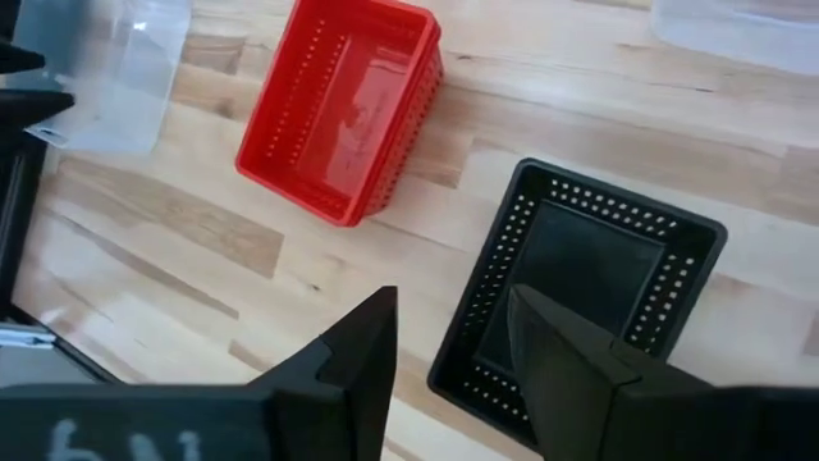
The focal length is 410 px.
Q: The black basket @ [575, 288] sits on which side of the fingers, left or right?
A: Right
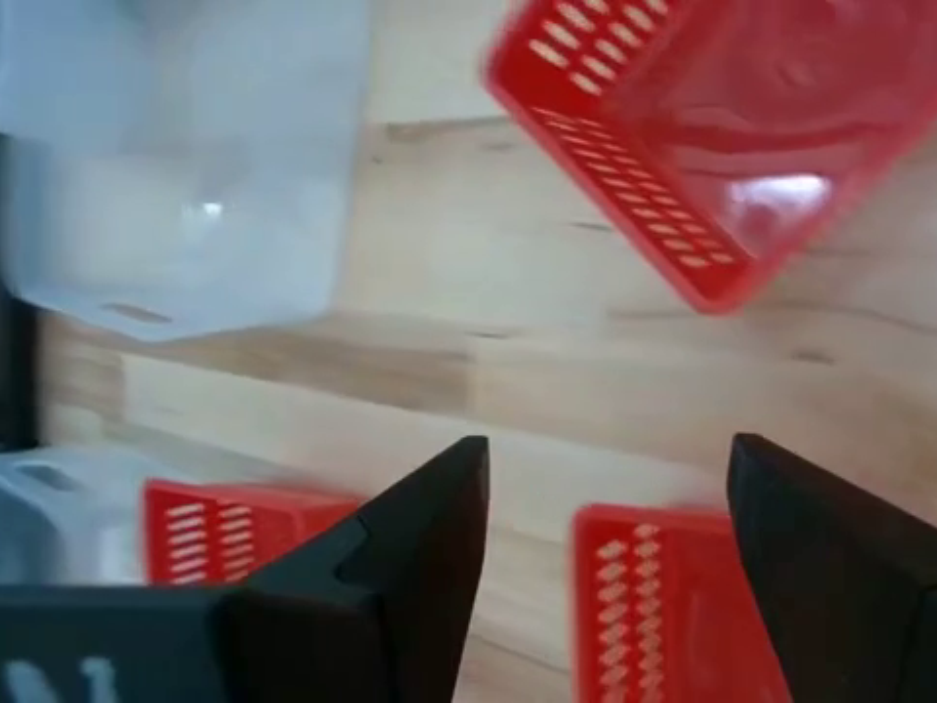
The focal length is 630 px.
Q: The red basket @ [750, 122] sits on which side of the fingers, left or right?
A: Right
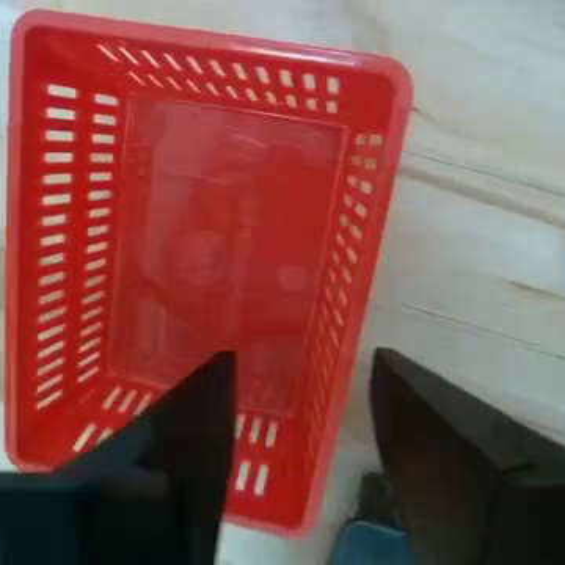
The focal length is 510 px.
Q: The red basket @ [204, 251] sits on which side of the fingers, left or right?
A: Left
